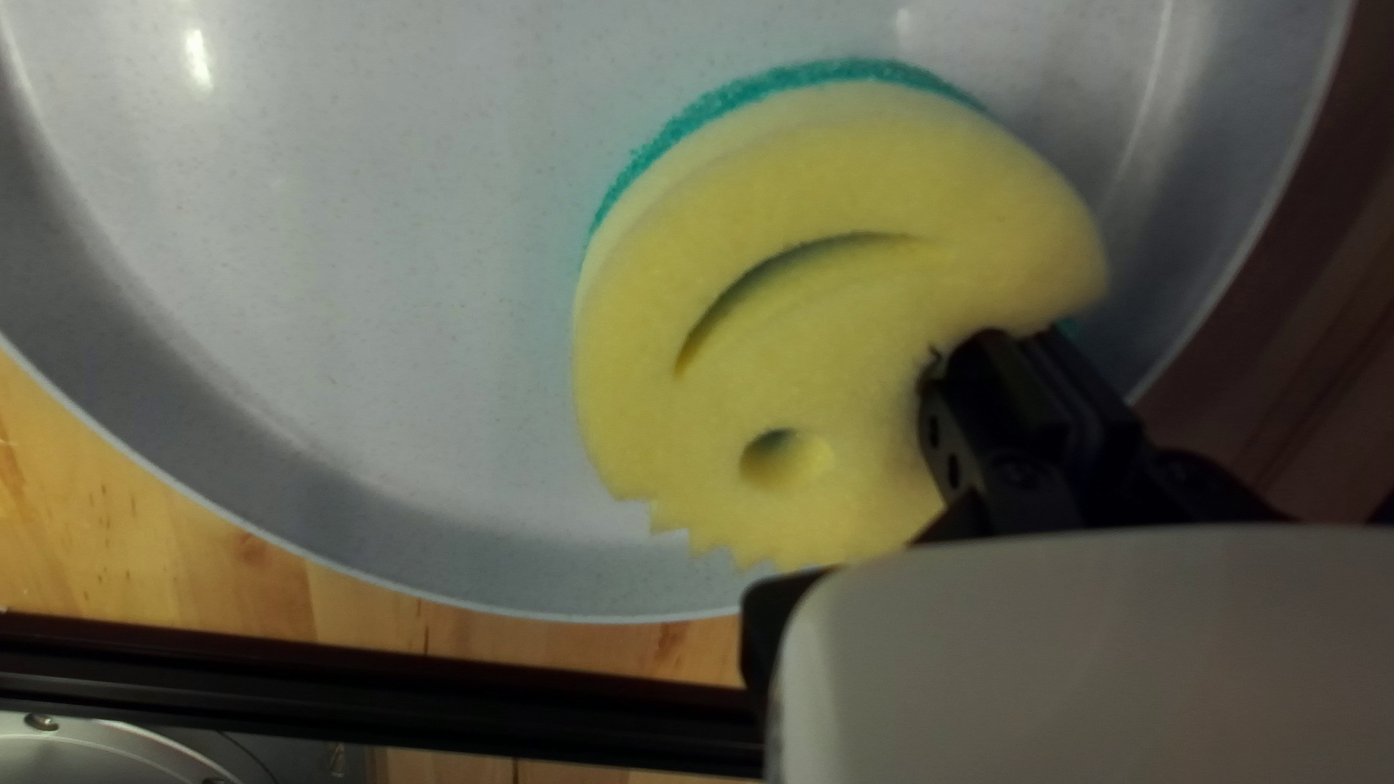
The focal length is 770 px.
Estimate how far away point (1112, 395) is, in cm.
12.3
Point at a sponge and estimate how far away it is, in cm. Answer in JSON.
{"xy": [899, 174], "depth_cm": 12.6}
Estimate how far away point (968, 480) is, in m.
0.121
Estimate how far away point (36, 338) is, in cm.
15.5
